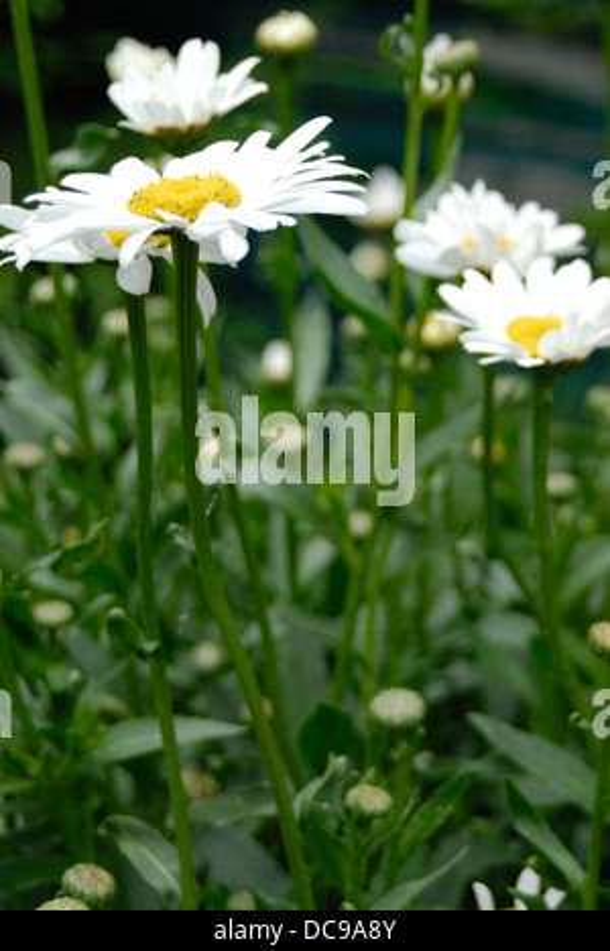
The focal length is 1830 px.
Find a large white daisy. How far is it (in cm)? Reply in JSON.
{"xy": [198, 200], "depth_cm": 41.7}
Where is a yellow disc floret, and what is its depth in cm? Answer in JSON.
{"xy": [184, 198], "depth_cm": 41.9}
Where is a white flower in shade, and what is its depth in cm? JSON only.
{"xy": [482, 234], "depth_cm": 52.9}
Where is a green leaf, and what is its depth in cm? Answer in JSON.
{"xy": [151, 738], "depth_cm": 52.5}
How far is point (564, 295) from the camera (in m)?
0.505
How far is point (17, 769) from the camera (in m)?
0.526
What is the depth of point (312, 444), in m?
0.657
